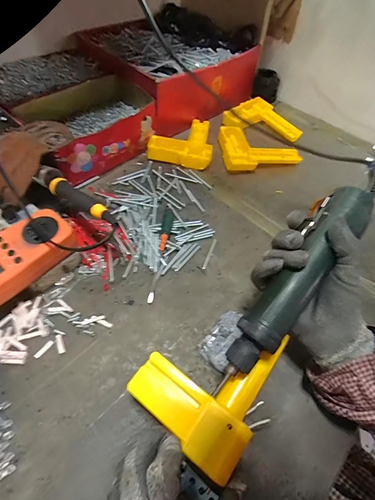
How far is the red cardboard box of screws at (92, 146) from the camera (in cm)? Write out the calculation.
Edge pixels: (11, 109), (155, 115)
True size ≈ 25.6 cm
Apparent size = sqrt((155 - 11)^2 + (115 - 109)^2) = 144 px
Focal length ≈ 280 px
Depth = focal length * true size / apparent size = 280 * 25.6 / 144 = 49.8 cm
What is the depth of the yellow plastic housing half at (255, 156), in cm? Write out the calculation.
Edge pixels: (222, 157), (301, 157)
True size ≈ 15.5 cm
Apparent size = 301 - 222 = 79 px
Depth = focal length * true size / apparent size = 280 * 15.5 / 79 = 54.9 cm
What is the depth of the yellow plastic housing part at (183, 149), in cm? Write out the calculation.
Edge pixels: (147, 145), (212, 146)
True size ≈ 12.8 cm
Apparent size = sqrt((212 - 147)^2 + (146 - 145)^2) = 65 px
Depth = focal length * true size / apparent size = 280 * 12.8 / 65 = 55.1 cm
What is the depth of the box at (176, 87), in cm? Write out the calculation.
Edge pixels: (76, 44), (252, 82)
True size ≈ 40.3 cm
Apparent size = sqrt((252 - 76)^2 + (82 - 44)^2) = 180 px
Depth = focal length * true size / apparent size = 280 * 40.3 / 180 = 62.7 cm
